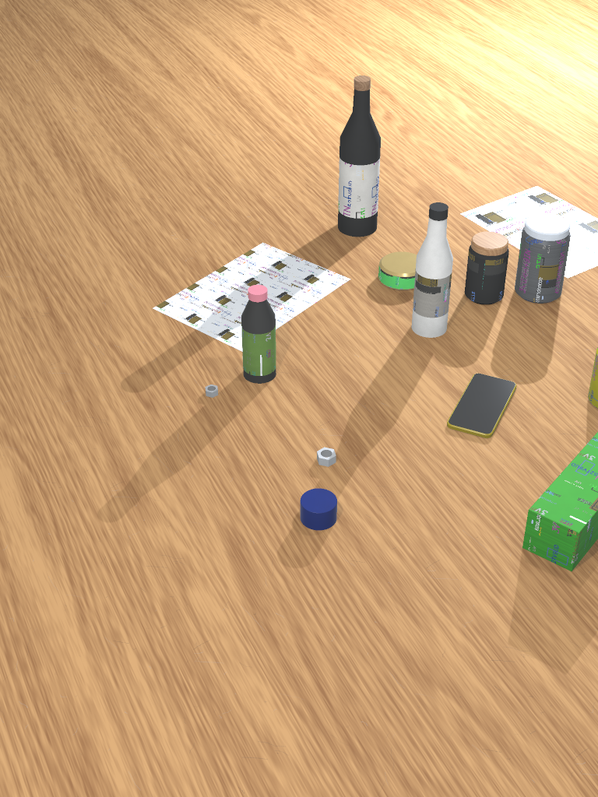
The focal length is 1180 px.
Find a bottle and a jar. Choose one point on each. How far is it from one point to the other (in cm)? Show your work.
Bottle: at (433, 277), depth ~ 191.5 cm
Jar: at (543, 258), depth ~ 201.0 cm
Difference in the image plane ~ 20.3 cm
Depth difference = 201.0 - 191.5 = 9.5 cm
Straight-line distance = sqrt(difference in the image plane**2 + depth difference**2) = sqrt(20.3**2 + 9.5**2) = 22.4 cm
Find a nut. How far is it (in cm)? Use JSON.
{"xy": [326, 457], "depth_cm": 171.6}
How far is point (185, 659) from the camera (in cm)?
143.3
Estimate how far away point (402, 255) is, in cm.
213.5
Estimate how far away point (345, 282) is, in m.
2.13
